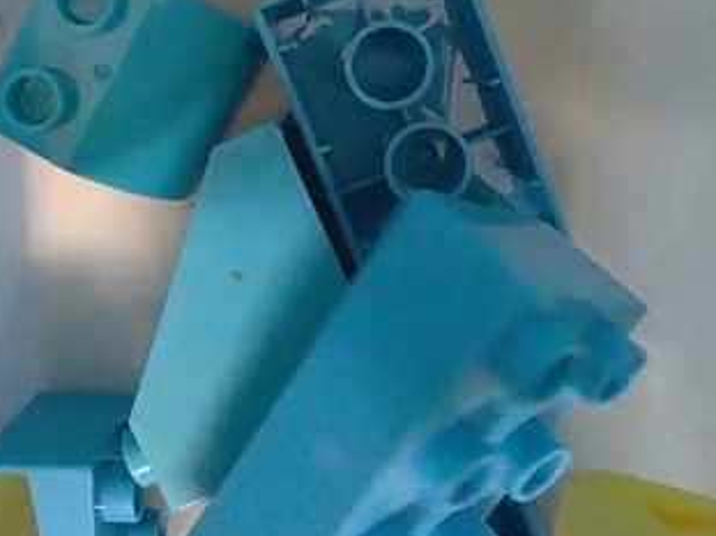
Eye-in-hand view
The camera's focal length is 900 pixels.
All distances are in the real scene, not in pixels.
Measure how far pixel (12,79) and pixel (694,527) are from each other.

It's about 10.0 cm.

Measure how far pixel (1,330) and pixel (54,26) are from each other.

It's about 5.4 cm.

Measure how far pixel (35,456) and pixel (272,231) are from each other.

It's about 5.2 cm.

